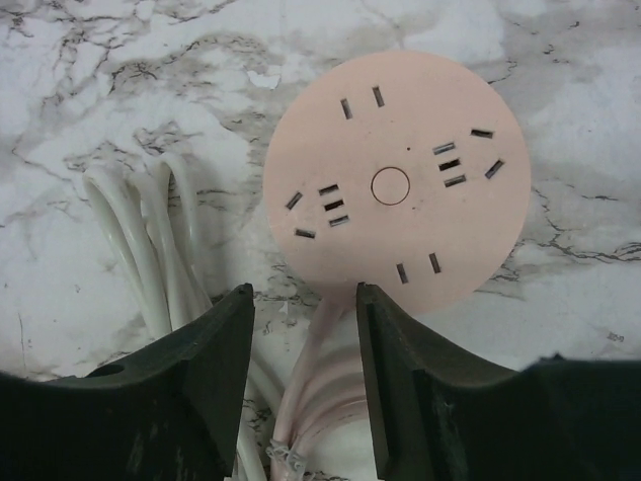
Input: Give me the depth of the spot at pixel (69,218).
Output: 206mm.
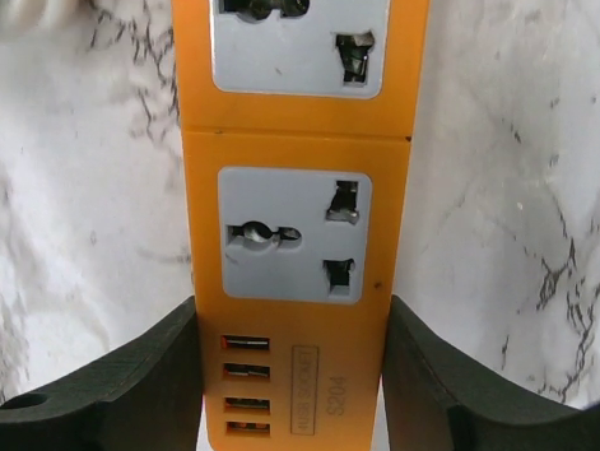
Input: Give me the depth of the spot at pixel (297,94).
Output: 100mm.
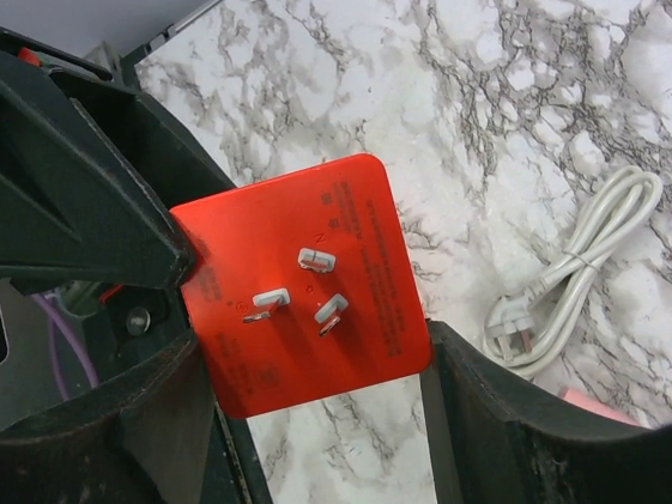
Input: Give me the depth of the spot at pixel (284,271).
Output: 121mm.
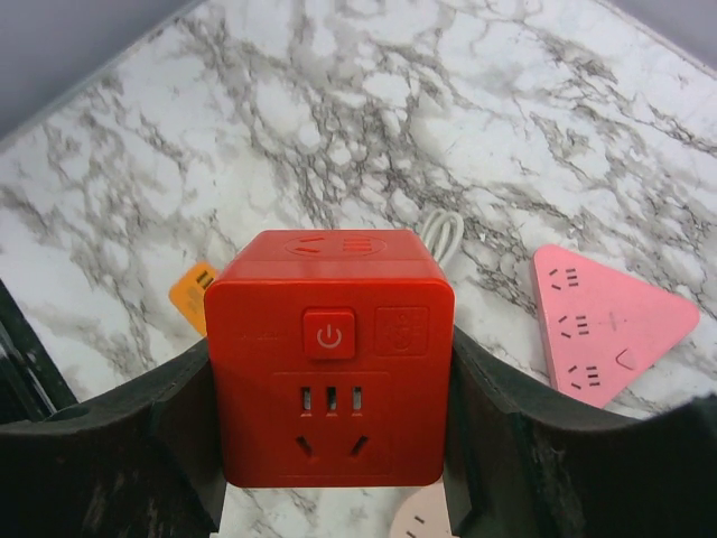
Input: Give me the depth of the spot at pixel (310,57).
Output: 514mm.
